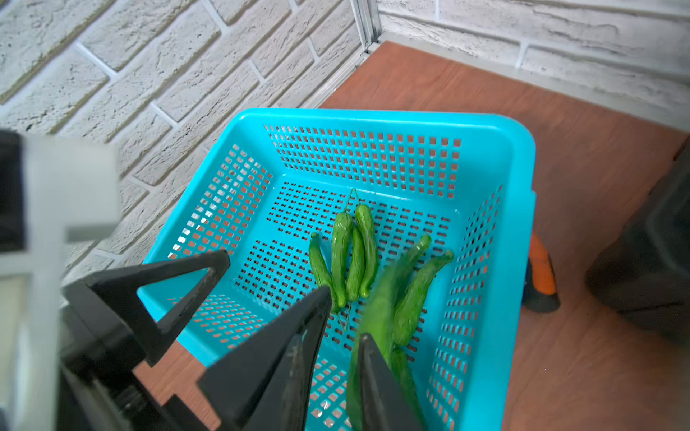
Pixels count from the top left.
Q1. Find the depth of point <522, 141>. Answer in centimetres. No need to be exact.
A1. around 18 centimetres

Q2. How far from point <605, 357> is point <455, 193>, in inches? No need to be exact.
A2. around 7 inches

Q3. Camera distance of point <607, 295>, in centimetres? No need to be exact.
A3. around 19 centimetres

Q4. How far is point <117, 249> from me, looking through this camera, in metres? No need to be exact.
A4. around 0.46 metres

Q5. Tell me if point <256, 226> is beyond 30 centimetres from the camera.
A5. yes

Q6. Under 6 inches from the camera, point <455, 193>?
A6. no

